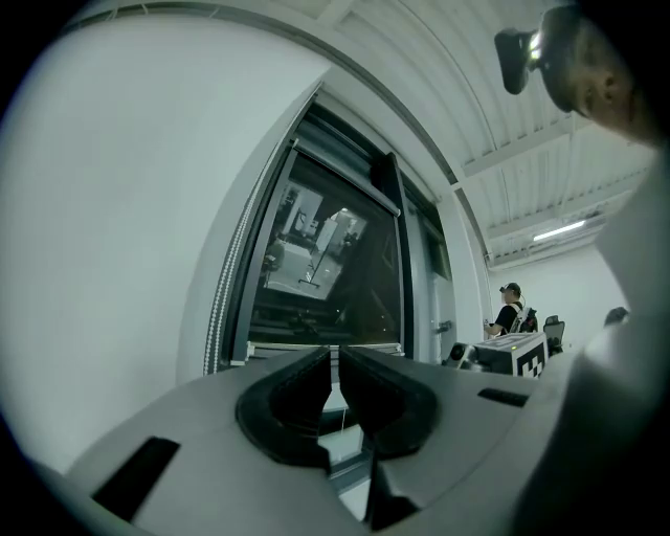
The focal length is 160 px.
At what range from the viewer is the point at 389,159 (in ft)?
3.37

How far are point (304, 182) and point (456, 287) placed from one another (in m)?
1.33

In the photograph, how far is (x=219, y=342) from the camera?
26.0 cm

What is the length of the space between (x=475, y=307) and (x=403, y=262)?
32.19 inches

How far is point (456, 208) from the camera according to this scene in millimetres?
1241

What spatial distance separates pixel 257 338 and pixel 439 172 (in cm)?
175.8

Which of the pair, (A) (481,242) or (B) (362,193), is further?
(A) (481,242)

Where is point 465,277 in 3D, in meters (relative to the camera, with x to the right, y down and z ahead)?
(1.056, 0.075, 1.060)

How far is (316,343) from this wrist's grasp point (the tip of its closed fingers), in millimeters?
373

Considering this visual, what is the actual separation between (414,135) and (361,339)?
4.581 ft

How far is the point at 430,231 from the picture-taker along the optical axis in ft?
5.73

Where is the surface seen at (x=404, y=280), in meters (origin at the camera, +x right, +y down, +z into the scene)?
(0.336, 0.055, 0.720)

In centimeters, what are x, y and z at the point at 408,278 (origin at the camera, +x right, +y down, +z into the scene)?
(35.0, 4.9, 70.3)

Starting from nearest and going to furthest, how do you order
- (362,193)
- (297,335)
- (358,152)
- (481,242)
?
(297,335)
(362,193)
(358,152)
(481,242)

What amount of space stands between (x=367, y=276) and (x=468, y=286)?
3.344 ft

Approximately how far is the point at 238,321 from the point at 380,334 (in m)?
0.51

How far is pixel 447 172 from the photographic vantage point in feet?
4.12

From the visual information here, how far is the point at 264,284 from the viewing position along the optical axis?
0.40 meters

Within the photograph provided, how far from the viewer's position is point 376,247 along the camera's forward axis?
68.4 centimetres

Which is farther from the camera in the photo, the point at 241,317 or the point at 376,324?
the point at 376,324

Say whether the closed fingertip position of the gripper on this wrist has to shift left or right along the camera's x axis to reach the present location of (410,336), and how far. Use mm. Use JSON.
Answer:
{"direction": "right", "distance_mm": 326}

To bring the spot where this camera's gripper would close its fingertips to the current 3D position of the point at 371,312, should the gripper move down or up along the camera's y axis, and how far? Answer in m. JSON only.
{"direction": "down", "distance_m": 0.116}

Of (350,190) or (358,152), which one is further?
(358,152)

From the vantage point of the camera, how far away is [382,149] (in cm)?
100.7

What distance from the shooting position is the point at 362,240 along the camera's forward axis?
645 mm

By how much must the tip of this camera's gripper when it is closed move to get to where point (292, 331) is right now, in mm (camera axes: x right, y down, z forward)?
(-124, 119, 299)

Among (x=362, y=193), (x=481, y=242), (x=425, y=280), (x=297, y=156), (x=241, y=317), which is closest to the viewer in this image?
(x=241, y=317)
